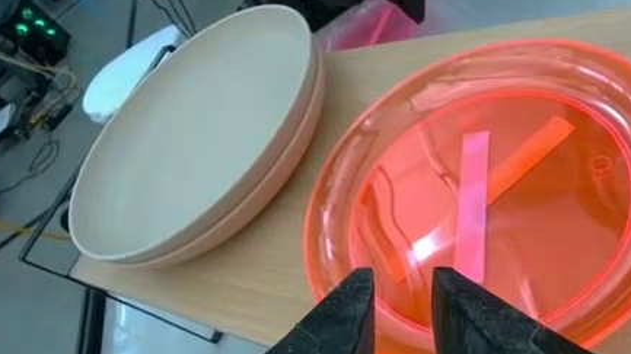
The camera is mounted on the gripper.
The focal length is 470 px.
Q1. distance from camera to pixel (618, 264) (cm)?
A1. Judging by eye, pixel (618, 264) is 14.4 centimeters from the camera.

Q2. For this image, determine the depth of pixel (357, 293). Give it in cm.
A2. The range from the camera to pixel (357, 293) is 8.8 centimeters.

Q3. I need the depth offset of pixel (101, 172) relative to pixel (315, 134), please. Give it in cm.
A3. The camera's distance to pixel (101, 172) is greater than its distance to pixel (315, 134) by 6.0 centimeters.

